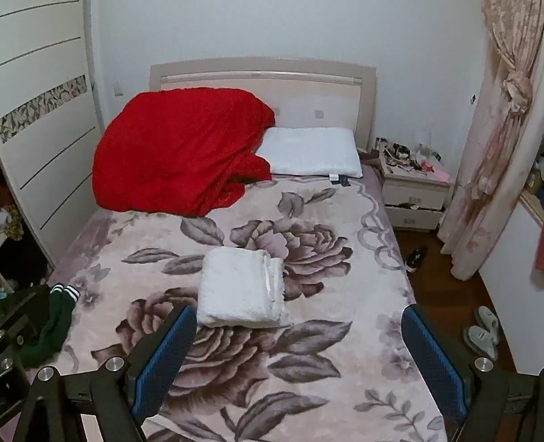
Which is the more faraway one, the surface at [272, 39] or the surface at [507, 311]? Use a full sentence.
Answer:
Seen from the camera, of the surface at [272, 39] and the surface at [507, 311] the further one is the surface at [272, 39].
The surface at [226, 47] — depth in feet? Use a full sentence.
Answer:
The distance between the camera and the surface at [226, 47] comes out to 4.7 ft.
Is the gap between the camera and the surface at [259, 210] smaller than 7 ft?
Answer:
Yep
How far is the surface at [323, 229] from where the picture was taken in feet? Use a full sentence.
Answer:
Seen from the camera, the surface at [323, 229] lies at a depth of 3.9 ft.
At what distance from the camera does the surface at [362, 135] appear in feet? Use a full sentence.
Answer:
The range from the camera to the surface at [362, 135] is 5.5 ft.
